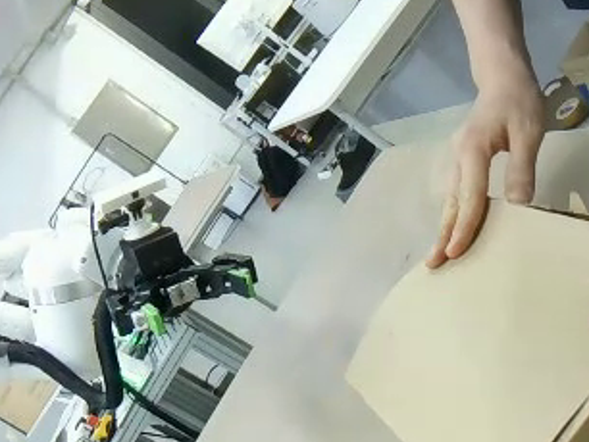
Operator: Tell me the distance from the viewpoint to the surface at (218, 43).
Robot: Approx. 474.8 centimetres
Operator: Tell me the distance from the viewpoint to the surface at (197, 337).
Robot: Approx. 254.3 centimetres
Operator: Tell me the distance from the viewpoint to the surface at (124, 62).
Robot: Approx. 588.8 centimetres
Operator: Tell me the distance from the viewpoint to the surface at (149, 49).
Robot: Approx. 594.6 centimetres
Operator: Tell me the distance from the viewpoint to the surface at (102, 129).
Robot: Approx. 581.9 centimetres
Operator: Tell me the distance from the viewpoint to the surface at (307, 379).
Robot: Approx. 82.0 centimetres
